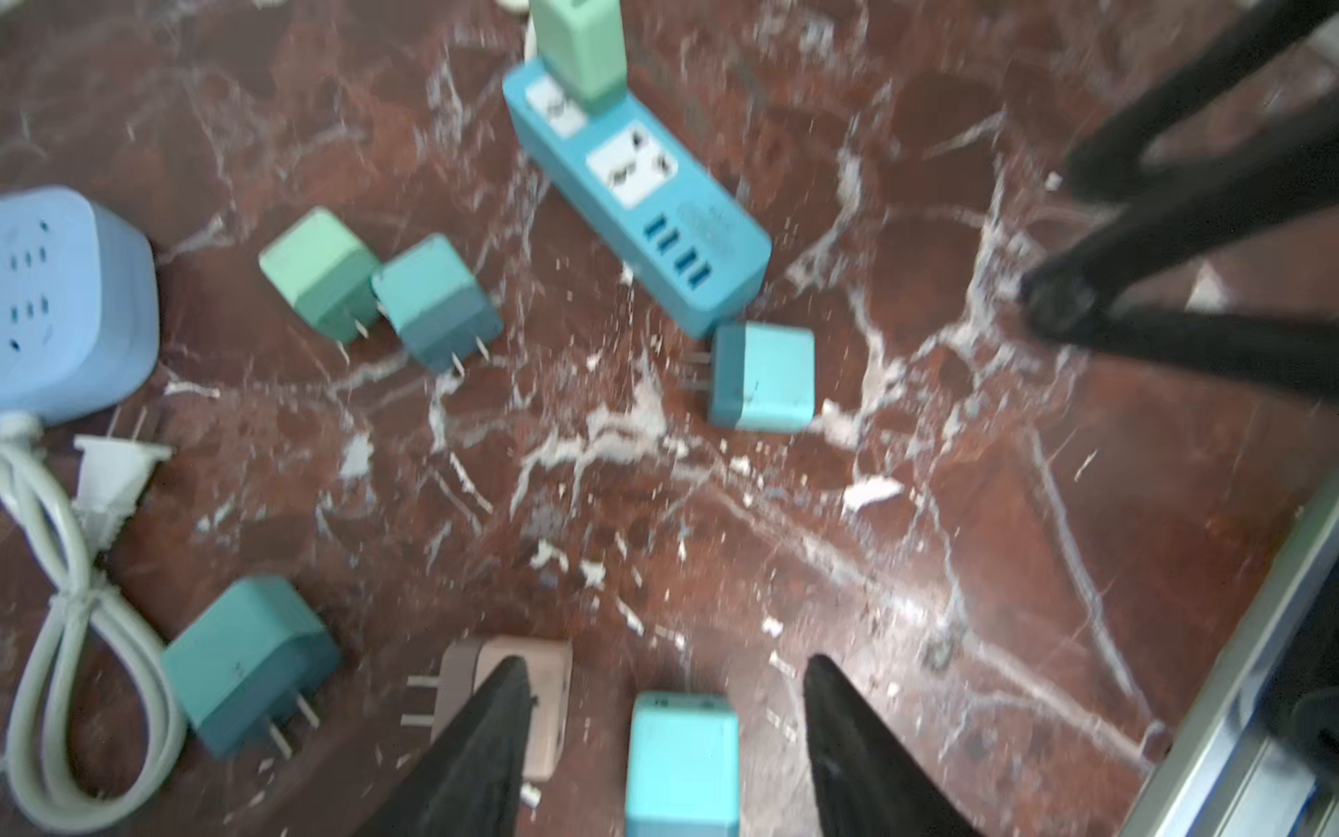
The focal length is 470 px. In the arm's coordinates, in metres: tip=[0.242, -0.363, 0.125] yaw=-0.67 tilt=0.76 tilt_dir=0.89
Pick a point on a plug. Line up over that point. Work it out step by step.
Plug: at (681, 761)
Spot straight below the gripper: (660, 622)
Gap right in the image ≈ 0.007 m
Gap up in the image ≈ -0.041 m
Image right, in the arm's axes = (cos(yaw), sin(yaw)) = (cos(-0.67), sin(-0.67)) = (0.784, -0.621)
Image up, in the arm's axes = (-sin(yaw), cos(yaw)) = (0.621, 0.784)
Move = gap right * image right + gap up * image up = 0.007 * (0.784, -0.621) + (-0.041) * (0.621, 0.784) = (-0.020, -0.036) m
Goal = tip + move = (0.242, -0.363) + (-0.020, -0.036) = (0.222, -0.399) m
Distance to move = sqrt((-0.020)^2 + (-0.036)^2) = 0.041 m
Already lined up (within 0.02 m)? 0.041 >= 0.02, so no
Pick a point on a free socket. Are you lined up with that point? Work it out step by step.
Free socket: at (630, 173)
Spot straight below the gripper: (660, 622)
Gap right in the image ≈ -0.014 m
Gap up in the image ≈ 0.192 m
Image right, in the arm's axes = (cos(yaw), sin(yaw)) = (cos(-0.67), sin(-0.67)) = (0.784, -0.621)
Image up, in the arm's axes = (-sin(yaw), cos(yaw)) = (0.621, 0.784)
Move = gap right * image right + gap up * image up = -0.014 * (0.784, -0.621) + 0.192 * (0.621, 0.784) = (0.108, 0.159) m
Goal = tip + move = (0.242, -0.363) + (0.108, 0.159) = (0.350, -0.204) m
Distance to move = sqrt(0.108^2 + 0.159^2) = 0.192 m
Lined up (within 0.02 m)? 0.192 >= 0.02, so no
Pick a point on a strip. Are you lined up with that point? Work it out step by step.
Strip: at (724, 297)
Spot straight below the gripper: (660, 622)
Gap right in the image ≈ 0.029 m
Gap up in the image ≈ 0.130 m
Image right, in the arm's axes = (cos(yaw), sin(yaw)) = (cos(-0.67), sin(-0.67)) = (0.784, -0.621)
Image up, in the arm's axes = (-sin(yaw), cos(yaw)) = (0.621, 0.784)
Move = gap right * image right + gap up * image up = 0.029 * (0.784, -0.621) + 0.130 * (0.621, 0.784) = (0.103, 0.084) m
Goal = tip + move = (0.242, -0.363) + (0.103, 0.084) = (0.345, -0.279) m
Distance to move = sqrt(0.103^2 + 0.084^2) = 0.133 m
Lined up (within 0.02 m)? 0.133 >= 0.02, so no
